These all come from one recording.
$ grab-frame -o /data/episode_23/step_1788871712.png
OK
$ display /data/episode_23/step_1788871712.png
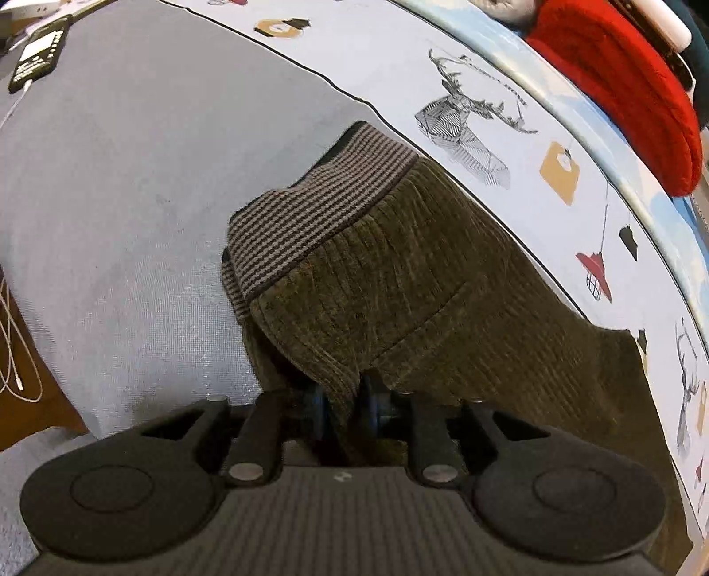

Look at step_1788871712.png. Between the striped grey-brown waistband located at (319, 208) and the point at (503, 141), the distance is 29.3 centimetres.
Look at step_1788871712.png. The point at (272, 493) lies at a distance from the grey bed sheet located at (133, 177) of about 24.4 centimetres.
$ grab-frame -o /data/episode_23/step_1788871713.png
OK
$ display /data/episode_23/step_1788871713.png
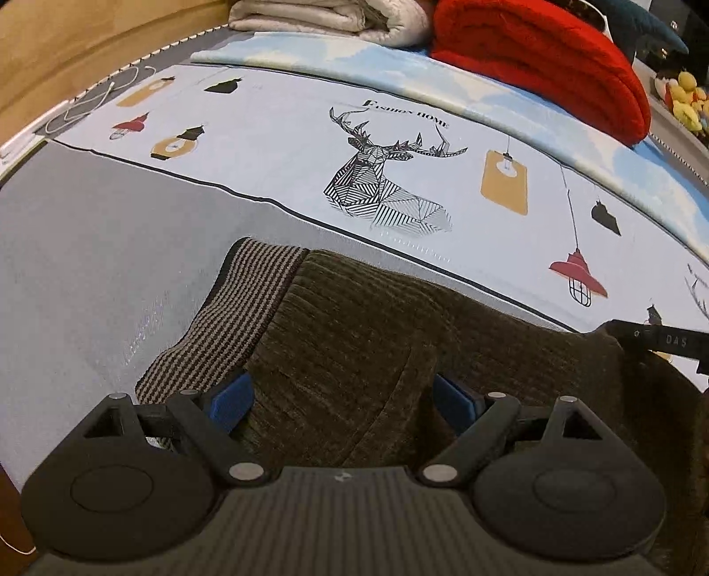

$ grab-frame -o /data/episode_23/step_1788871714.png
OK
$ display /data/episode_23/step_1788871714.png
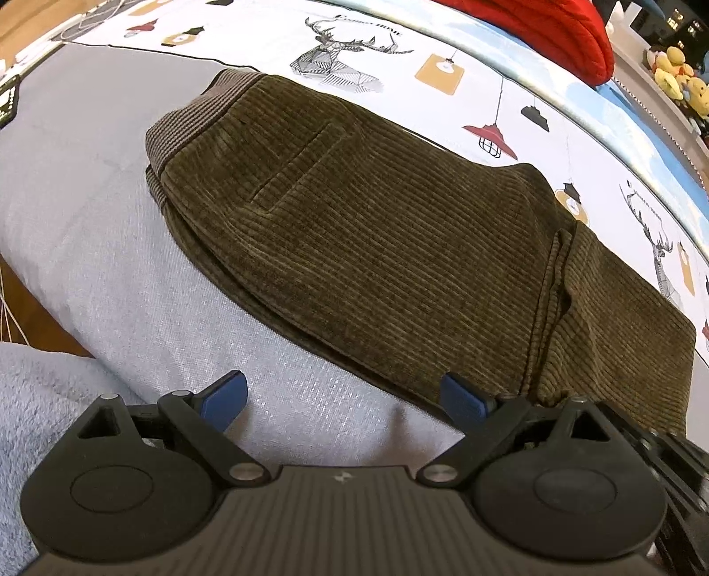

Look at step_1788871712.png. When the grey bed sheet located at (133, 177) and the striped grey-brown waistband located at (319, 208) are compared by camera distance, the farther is the grey bed sheet.
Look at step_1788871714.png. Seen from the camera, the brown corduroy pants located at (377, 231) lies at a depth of 24.6 centimetres.
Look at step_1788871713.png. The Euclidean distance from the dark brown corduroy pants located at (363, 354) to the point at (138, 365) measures 15.8 centimetres.
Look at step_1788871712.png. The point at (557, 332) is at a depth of 21.7 centimetres.
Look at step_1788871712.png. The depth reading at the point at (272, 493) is 5.3 centimetres.
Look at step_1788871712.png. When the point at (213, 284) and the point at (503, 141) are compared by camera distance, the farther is the point at (503, 141).
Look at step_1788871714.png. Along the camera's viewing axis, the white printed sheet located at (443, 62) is 41.5 centimetres out.
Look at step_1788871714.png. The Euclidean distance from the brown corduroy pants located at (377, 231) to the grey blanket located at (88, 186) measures 27.9 centimetres.
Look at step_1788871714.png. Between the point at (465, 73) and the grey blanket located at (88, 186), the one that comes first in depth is the grey blanket located at (88, 186).
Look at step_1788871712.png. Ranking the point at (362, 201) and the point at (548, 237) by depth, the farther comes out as the point at (548, 237).
